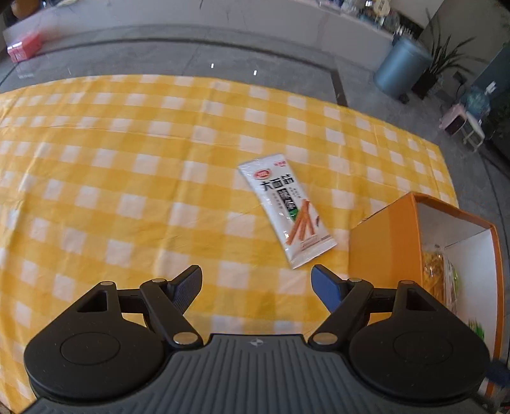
**The blue-grey bin at (x=400, y=71) doesn't move. Which direction in the frame, up or down, does the white spicy-strip packet at (x=287, y=210) have to travel to reach it?**
Up.

**right or left: to end up in the horizontal centre of the frame, which way does the blue-grey bin at (x=400, y=71) move?**
Left.

**Compared with the blue-grey bin at (x=400, y=71), is the white spicy-strip packet at (x=287, y=210) further right or left in the photo?**
Left.

**camera-relative depth of the white spicy-strip packet at (x=287, y=210) versus the blue-grey bin at (x=400, y=71): closer or farther?**
Closer.

